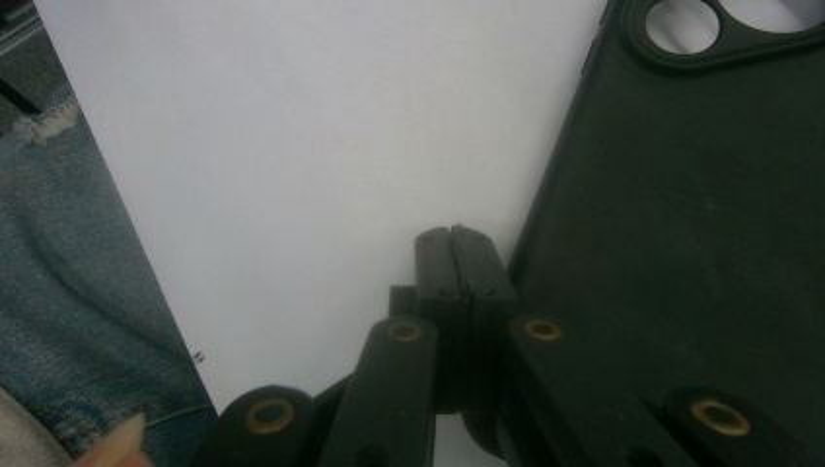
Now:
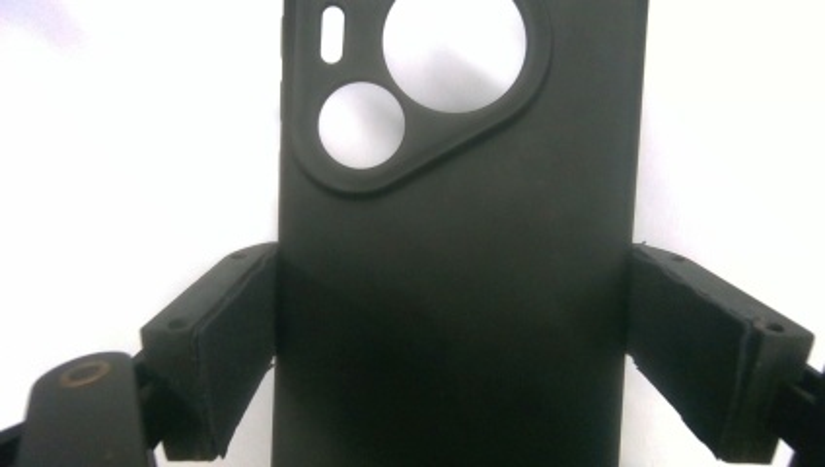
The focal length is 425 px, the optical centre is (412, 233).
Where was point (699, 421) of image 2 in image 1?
on the gripper
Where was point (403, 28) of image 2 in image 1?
out of view
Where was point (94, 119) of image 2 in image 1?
out of view
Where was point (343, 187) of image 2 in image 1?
moved
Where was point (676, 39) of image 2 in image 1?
out of view
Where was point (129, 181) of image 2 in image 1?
out of view
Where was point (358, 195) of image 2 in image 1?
moved
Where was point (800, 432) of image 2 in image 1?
out of view
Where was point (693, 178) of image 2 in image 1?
out of view
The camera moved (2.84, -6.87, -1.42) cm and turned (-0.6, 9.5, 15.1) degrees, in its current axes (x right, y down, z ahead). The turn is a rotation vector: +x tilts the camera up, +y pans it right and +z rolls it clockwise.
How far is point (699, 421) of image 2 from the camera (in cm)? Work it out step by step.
In image 1: it moves with the camera, so can't triangulate
Depth ≈ 6.8 cm
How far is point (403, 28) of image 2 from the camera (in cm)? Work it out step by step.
In image 1: out of view, so can't triangulate
Depth ≈ 15.3 cm
